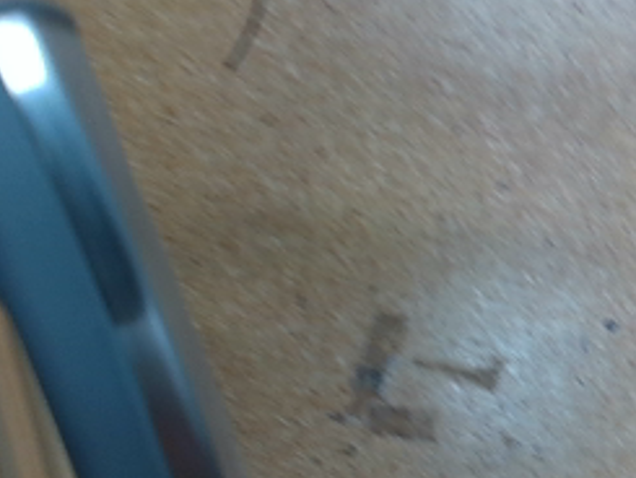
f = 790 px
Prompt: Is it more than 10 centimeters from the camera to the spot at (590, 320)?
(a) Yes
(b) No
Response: (a) Yes

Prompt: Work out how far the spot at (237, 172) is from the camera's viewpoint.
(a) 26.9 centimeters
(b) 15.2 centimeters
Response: (a) 26.9 centimeters

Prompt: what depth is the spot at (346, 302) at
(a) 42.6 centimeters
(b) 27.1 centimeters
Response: (b) 27.1 centimeters

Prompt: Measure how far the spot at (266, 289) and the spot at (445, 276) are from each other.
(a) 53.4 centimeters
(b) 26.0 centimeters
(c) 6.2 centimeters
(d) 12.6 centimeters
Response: (c) 6.2 centimeters

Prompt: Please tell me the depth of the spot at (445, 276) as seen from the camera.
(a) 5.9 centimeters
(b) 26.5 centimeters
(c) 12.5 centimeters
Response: (b) 26.5 centimeters

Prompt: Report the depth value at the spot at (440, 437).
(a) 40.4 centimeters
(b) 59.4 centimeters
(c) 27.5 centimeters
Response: (c) 27.5 centimeters

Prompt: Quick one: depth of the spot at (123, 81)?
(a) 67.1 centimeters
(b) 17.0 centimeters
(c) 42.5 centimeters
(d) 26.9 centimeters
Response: (d) 26.9 centimeters

